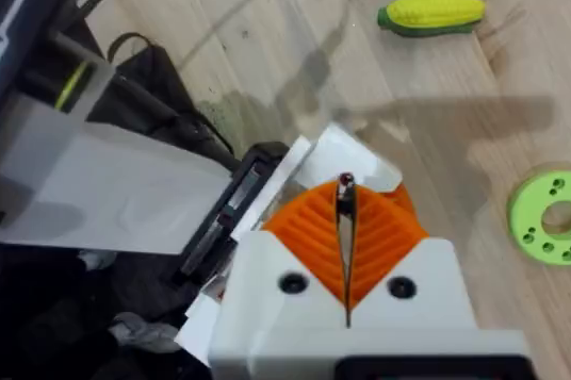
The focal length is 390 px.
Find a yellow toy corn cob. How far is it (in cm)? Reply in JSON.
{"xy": [431, 14], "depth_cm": 32.5}
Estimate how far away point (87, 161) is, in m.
0.143
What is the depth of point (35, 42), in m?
0.103
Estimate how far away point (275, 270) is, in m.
0.118
